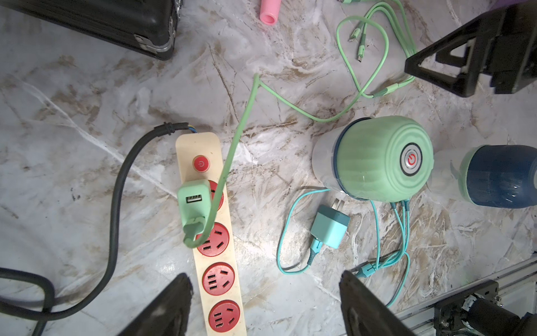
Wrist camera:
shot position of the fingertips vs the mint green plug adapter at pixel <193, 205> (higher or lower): lower
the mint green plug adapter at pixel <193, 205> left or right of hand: left
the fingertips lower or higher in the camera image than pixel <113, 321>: higher
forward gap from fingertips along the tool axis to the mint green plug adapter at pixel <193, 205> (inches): 2.7
